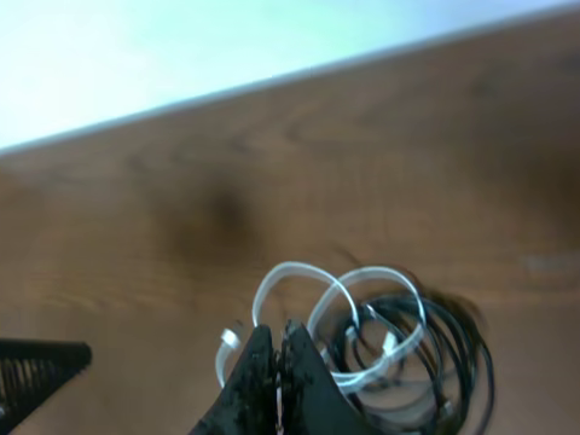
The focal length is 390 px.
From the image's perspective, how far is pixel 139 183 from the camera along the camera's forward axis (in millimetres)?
640

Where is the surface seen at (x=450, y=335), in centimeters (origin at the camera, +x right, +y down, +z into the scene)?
(15.9, 11.7, 39.8)

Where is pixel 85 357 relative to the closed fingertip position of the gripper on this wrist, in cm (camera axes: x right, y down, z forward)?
(-14.2, 6.6, 17.9)

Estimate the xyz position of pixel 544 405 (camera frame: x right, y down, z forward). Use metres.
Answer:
(0.222, 0.164, 0.353)

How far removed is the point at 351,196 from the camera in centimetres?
49.2

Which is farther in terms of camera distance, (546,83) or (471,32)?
(471,32)

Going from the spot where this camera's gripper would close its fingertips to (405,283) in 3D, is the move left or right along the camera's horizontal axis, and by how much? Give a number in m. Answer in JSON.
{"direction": "right", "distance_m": 0.130}

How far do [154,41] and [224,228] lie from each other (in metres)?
0.287

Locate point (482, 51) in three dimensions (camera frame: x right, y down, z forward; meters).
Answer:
(0.239, -0.207, 0.497)

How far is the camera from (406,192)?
46.8 cm

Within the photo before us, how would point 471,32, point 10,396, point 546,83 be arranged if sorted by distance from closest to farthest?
point 10,396, point 546,83, point 471,32

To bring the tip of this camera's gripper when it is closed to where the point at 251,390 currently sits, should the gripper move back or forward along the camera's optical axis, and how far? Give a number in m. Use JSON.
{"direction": "back", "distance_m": 0.023}

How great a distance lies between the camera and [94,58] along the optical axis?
1.918 ft

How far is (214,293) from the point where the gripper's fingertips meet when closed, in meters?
0.434

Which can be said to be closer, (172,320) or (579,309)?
(579,309)

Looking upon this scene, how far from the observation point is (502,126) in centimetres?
45.6

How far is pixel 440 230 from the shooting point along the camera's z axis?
0.438 meters

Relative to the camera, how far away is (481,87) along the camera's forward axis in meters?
0.480

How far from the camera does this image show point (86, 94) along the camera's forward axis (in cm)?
66.5

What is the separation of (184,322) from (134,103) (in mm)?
402

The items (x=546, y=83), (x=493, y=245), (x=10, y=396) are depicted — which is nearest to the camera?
(x=10, y=396)

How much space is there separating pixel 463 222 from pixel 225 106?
15.61 inches

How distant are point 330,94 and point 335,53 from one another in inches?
2.26

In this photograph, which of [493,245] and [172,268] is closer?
[493,245]

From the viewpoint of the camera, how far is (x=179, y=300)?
20.82 inches

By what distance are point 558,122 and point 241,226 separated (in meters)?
0.387

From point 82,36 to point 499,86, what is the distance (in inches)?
22.10
